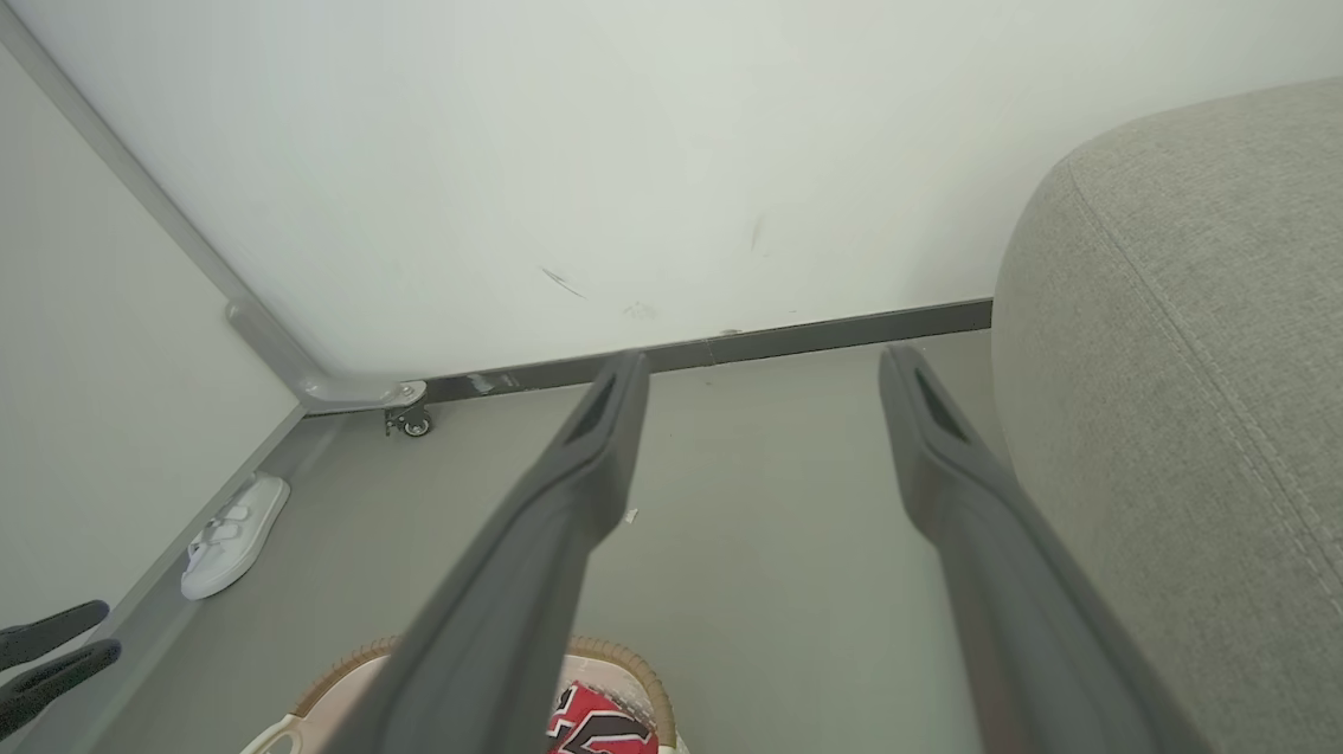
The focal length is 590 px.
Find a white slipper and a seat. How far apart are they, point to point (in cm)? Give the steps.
White slipper: pixel (233, 521), depth ≈ 74.1 cm
Seat: pixel (1252, 336), depth ≈ 20.9 cm
Offset in the image plane ≈ 86.6 cm
Depth offset = 74.1 - 20.9 = 53.2 cm
Distance = √(offset in the image plane² + depth offset²) = √(86.6² + 53.2²) = 101.6 cm
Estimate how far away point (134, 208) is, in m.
0.680
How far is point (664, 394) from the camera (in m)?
0.786
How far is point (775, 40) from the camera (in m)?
0.529
